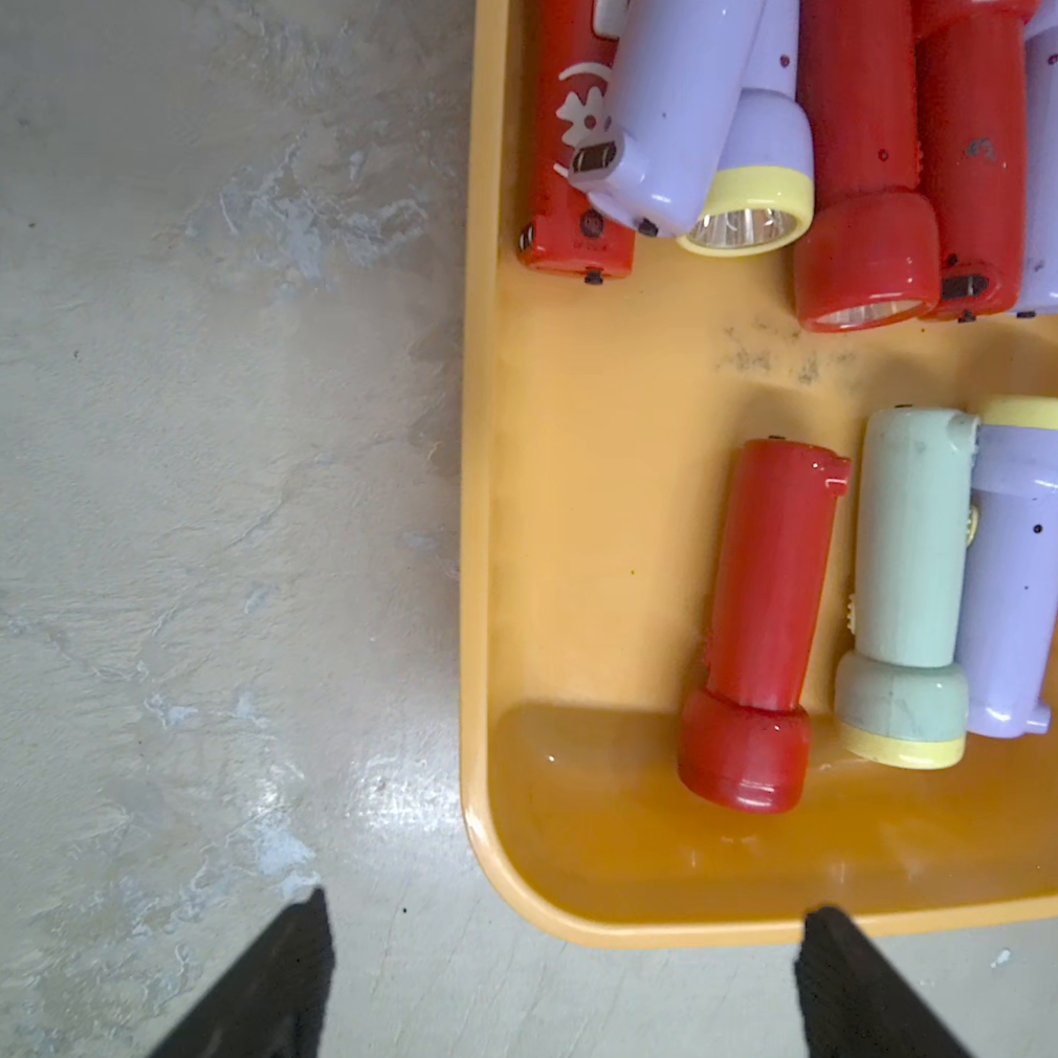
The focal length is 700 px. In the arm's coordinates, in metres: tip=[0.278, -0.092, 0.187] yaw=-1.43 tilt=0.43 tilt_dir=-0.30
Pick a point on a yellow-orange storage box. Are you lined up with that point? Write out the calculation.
Yellow-orange storage box: at (611, 594)
Going straight down, the gripper lands at: (488, 663)
Gap right in the image ≈ 0.046 m
Gap up in the image ≈ 0.022 m
Image right, in the arm's axes = (cos(yaw), sin(yaw)) = (cos(-1.43), sin(-1.43)) = (0.140, -0.990)
Image up, in the arm's axes = (-sin(yaw), cos(yaw)) = (0.990, 0.140)
Move = gap right × image right + gap up × image up = 0.046 × (0.140, -0.990) + 0.022 × (0.990, 0.140) = (0.028, -0.042) m
Goal = tip + move = (0.278, -0.092) + (0.028, -0.042) = (0.306, -0.134) m
Length of the move = √(0.028² + (-0.042)²) = 0.050 m
Lined up (within 0.02 m)? 0.050 ≥ 0.02, so no
